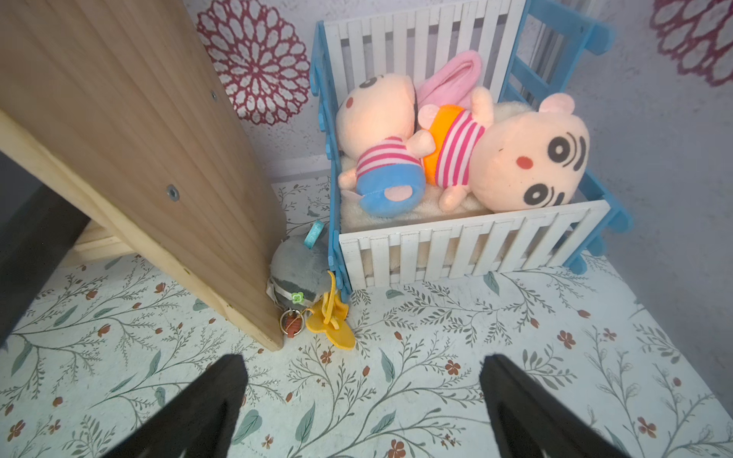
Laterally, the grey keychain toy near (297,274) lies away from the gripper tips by 7.2cm left.
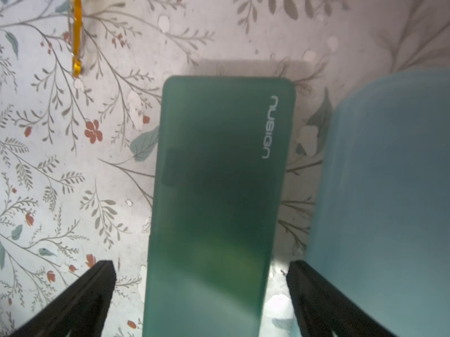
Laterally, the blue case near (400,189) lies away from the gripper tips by 10.0cm right.
